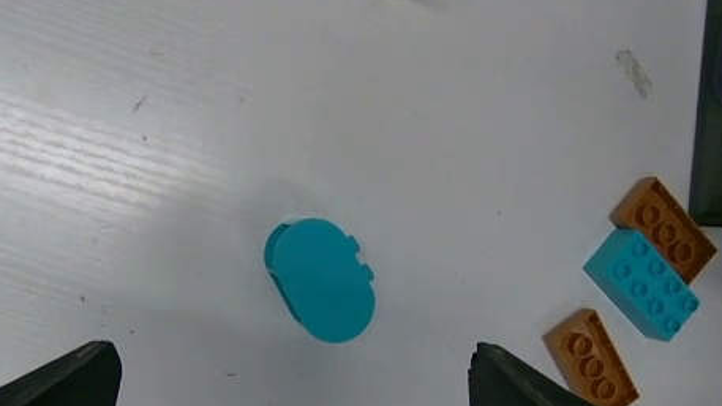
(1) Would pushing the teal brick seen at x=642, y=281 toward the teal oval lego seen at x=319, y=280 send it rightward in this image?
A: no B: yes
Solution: A
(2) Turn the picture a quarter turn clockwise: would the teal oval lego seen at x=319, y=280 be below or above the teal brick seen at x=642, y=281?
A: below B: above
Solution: B
